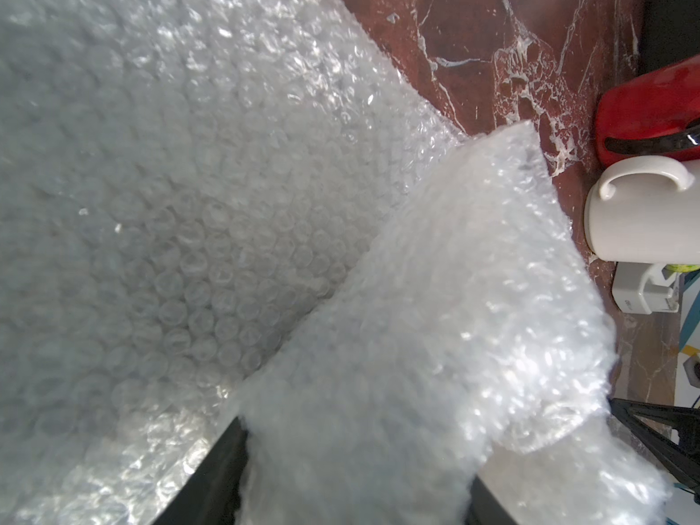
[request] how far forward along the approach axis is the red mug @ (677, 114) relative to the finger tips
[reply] roughly 20.7cm
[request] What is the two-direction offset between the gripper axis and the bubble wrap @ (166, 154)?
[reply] left: 5.6cm, up: 7.1cm
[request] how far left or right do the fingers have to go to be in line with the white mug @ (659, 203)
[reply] right: 27.7cm
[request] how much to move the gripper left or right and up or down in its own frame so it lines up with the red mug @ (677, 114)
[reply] right: 28.8cm, up: 7.5cm
